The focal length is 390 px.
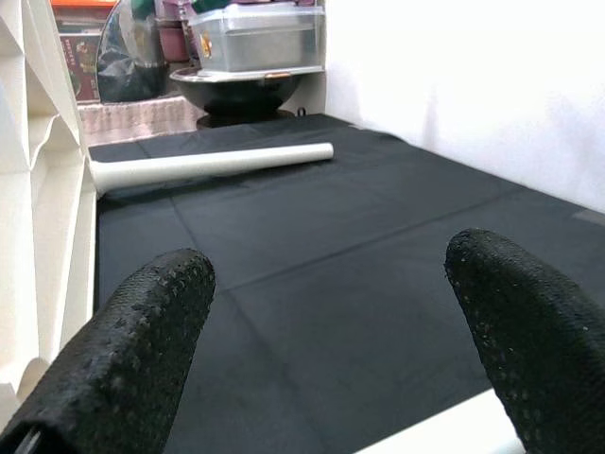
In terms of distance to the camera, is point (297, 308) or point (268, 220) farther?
point (268, 220)

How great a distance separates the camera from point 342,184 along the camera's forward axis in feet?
1.871

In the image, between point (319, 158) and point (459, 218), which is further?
point (319, 158)

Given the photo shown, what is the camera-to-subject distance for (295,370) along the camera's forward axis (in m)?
0.268

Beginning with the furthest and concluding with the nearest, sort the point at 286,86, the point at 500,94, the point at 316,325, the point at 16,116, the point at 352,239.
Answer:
the point at 286,86 → the point at 500,94 → the point at 352,239 → the point at 316,325 → the point at 16,116

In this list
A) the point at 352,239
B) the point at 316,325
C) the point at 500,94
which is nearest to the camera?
the point at 316,325

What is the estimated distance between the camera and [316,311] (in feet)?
1.060

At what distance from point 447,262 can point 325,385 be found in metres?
0.184

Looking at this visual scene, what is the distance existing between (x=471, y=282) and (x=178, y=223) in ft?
1.417

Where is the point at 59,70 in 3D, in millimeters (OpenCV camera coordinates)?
(-256, -158, 401)

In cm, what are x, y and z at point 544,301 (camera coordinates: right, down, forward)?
(4.2, 1.4, 6.7)

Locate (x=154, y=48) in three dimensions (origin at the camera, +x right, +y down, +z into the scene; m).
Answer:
(-0.494, -0.569, 1.264)

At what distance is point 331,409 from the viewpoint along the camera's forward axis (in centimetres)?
24.0

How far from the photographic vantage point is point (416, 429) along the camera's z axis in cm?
20.2

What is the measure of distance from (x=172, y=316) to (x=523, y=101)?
1.965ft

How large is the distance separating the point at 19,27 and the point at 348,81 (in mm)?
755

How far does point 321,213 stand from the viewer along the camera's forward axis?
0.490 meters

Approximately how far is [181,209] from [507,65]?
49.8 centimetres

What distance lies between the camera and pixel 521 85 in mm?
537

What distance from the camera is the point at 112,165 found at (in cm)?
53.4

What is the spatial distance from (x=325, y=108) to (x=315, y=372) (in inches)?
33.97

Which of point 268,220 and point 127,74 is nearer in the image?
point 268,220

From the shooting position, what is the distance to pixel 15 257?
0.544 feet
